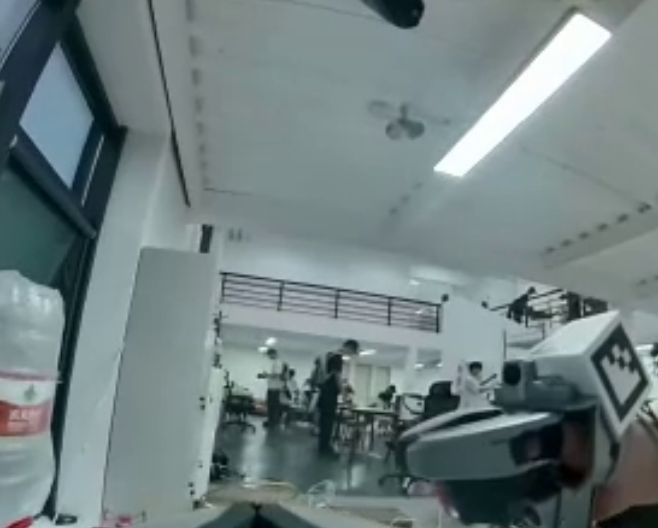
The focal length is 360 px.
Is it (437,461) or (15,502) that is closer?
(437,461)

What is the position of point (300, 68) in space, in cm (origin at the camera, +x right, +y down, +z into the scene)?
(-12.8, -108.0, 195.2)

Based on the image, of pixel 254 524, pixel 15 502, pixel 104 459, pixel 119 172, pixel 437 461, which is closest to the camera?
pixel 254 524

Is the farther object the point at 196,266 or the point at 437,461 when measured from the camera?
the point at 196,266

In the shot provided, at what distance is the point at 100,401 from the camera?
1.57m

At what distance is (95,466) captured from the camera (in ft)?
4.75

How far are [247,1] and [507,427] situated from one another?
6.458 feet

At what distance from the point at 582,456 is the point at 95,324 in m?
2.06

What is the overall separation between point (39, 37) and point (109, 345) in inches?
58.72

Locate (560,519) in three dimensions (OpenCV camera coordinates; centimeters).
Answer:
(17.0, 16.6, 20.3)

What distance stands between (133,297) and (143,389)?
50.4cm

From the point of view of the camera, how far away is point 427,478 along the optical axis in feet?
0.66

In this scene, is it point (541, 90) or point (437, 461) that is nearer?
point (437, 461)

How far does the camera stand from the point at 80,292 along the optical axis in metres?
1.71

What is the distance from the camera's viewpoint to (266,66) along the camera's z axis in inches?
76.49

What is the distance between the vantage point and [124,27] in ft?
4.69

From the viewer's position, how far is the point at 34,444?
0.45m

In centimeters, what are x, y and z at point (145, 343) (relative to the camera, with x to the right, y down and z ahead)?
(-95.3, 40.2, 171.5)

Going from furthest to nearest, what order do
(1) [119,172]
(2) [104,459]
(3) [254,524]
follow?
(1) [119,172] → (2) [104,459] → (3) [254,524]

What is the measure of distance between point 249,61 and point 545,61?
4.692ft

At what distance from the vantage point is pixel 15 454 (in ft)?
1.34

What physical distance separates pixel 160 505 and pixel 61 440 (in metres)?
0.65

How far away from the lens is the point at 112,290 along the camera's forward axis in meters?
1.77
